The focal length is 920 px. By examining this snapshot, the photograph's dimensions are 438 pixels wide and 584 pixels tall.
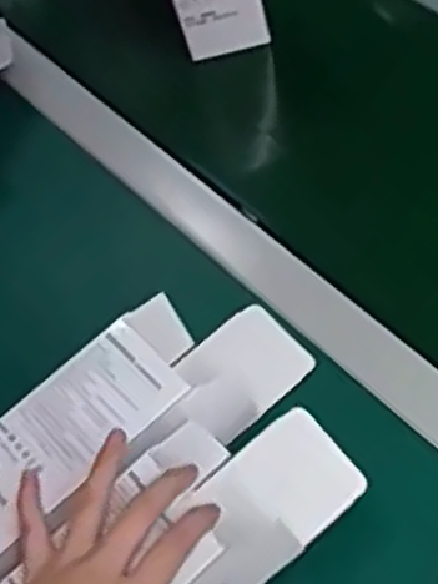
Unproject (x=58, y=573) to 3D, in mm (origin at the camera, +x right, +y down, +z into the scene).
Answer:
(-78, 139, 477)

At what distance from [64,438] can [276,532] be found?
0.453ft

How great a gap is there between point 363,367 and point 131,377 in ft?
1.71

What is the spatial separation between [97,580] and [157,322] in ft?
0.64

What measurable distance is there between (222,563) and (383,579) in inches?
4.43

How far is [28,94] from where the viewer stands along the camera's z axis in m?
0.85

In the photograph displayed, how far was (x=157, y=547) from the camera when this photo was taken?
47.9 cm

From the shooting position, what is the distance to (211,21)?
78.0 cm

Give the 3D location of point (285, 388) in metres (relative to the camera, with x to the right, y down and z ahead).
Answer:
(0.045, 0.065, 0.624)

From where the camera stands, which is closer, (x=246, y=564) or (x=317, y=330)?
(x=246, y=564)

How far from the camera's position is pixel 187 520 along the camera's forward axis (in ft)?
1.60

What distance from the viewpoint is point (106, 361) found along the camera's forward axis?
58.3cm

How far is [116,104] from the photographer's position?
1.06 m

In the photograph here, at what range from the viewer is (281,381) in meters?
0.62

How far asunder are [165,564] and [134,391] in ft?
0.42

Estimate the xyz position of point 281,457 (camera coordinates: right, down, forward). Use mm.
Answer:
(39, 101, 570)

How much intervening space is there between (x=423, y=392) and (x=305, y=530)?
52.7cm

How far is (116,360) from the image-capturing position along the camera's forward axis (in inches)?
22.95

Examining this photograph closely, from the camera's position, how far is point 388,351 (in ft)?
3.43
